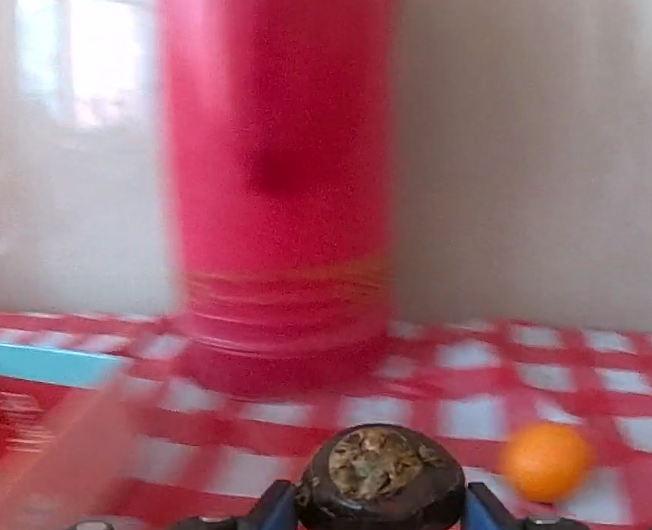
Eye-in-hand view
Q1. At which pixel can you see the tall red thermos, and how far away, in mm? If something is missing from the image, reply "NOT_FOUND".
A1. (281, 150), 289 millimetres

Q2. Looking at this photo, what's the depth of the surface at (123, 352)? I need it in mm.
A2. I'd estimate 406 millimetres.

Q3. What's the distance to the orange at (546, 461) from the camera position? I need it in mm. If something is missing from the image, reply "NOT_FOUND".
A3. Maybe 224 millimetres.

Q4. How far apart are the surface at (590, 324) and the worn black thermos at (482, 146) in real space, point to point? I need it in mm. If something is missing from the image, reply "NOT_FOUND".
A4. NOT_FOUND

